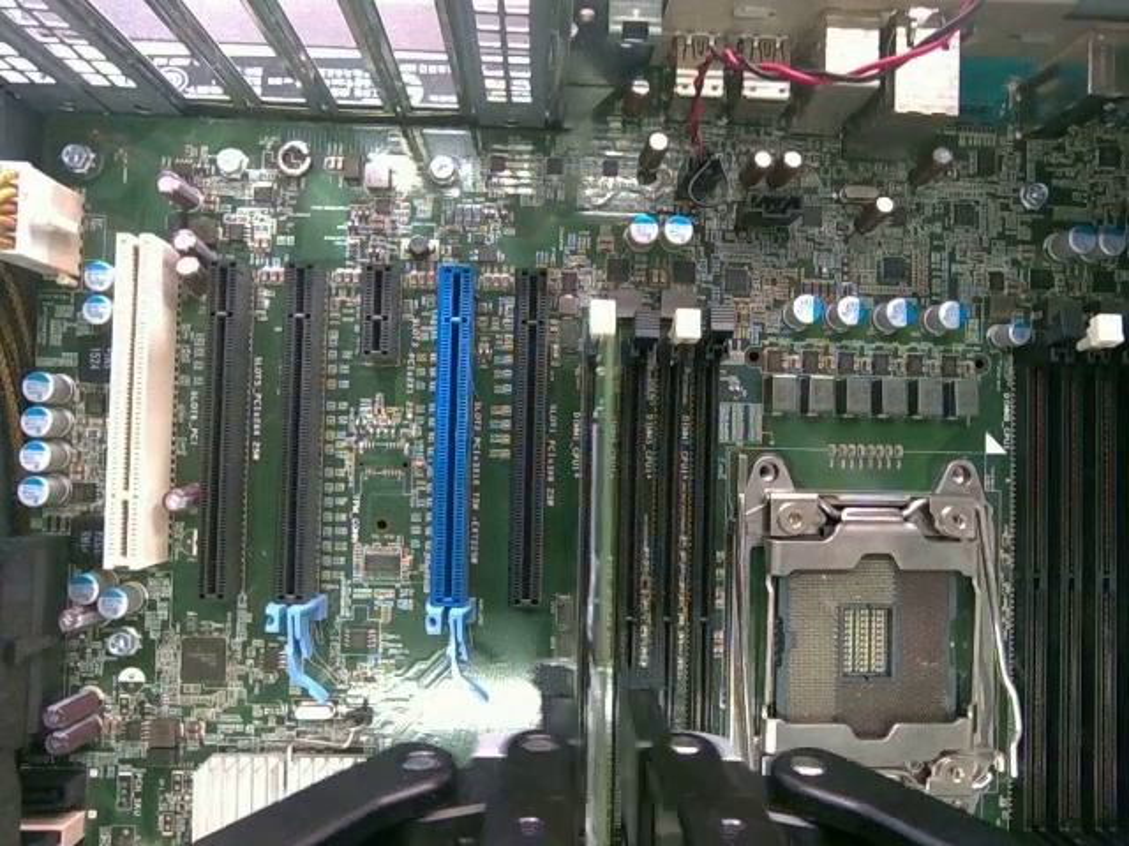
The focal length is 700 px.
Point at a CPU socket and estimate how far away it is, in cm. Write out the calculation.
Pixel: (874, 617)
Edge pixels: (731, 625), (1002, 635)
Apparent size = √((1002 − 731)² + (635 − 625)²) = 271 px
Real size ≈ 7.6 cm
Depth = focal length × real size ÷ apparent size = 700 × 7.6 ÷ 271 = 19.6 cm
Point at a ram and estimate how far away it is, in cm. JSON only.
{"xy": [604, 531], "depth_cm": 18.9}
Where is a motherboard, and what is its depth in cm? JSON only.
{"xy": [390, 531], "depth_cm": 19.2}
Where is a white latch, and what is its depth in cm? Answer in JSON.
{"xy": [604, 318], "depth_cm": 17.8}
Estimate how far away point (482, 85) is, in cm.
17.5
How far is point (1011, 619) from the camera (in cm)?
19.8
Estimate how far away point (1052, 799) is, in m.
0.195
